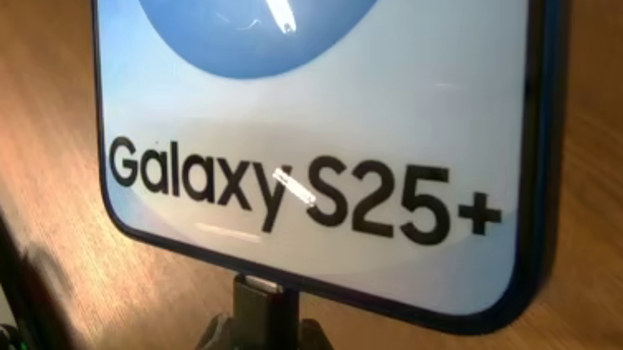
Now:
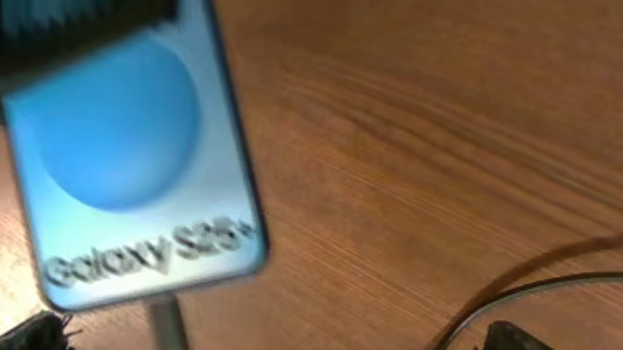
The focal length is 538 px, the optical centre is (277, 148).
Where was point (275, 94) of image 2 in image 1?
hidden
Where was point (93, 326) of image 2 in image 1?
hidden
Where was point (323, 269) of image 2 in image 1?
out of view
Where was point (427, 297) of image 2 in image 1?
out of view
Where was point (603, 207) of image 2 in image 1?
out of view
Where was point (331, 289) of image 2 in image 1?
out of view
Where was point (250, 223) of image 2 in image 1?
moved
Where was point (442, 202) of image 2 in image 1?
out of view
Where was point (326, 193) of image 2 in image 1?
[585, 298]
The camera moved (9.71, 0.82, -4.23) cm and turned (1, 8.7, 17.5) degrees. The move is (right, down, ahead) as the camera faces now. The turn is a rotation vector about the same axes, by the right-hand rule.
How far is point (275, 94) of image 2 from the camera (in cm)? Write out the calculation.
Match in image 1: hidden, so can't triangulate
Depth by eye ≈ 35.2 cm
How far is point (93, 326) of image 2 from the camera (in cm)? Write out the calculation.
Match in image 1: hidden, so can't triangulate
Depth by eye ≈ 37.0 cm
